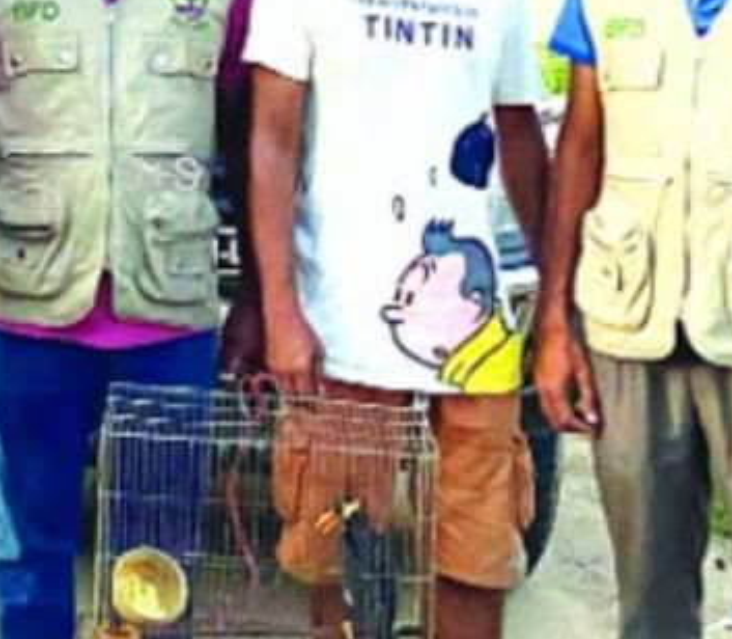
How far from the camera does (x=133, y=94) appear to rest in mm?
4761

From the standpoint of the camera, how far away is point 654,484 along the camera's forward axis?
4.70 meters

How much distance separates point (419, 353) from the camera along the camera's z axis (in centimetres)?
471

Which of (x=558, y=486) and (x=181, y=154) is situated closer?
(x=181, y=154)

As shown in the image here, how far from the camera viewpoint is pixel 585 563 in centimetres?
709

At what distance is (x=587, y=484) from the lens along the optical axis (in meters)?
7.95

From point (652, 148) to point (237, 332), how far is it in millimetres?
859

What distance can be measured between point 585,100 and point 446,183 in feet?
0.93

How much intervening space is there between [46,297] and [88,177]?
232 millimetres

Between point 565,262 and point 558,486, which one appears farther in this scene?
point 558,486

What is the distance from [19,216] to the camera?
4.80 meters

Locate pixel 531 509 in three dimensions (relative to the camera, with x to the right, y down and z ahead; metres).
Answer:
(0.32, 0.36, 5.06)

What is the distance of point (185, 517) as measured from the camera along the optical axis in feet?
15.5

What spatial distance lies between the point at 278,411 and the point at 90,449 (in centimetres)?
60

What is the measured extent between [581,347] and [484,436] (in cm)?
24

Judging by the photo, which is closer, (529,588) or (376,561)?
(376,561)

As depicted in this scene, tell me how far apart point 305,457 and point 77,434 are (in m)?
0.51

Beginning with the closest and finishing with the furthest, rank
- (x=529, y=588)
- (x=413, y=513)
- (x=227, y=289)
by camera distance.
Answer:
(x=413, y=513), (x=227, y=289), (x=529, y=588)

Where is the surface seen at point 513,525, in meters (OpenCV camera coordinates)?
(0.27, 0.38, 4.88)

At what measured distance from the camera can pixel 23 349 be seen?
193 inches

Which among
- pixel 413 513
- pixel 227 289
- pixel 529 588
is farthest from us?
pixel 529 588

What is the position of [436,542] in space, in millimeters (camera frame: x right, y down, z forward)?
(129, 409, 4865)

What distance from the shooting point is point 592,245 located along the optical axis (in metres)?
4.66
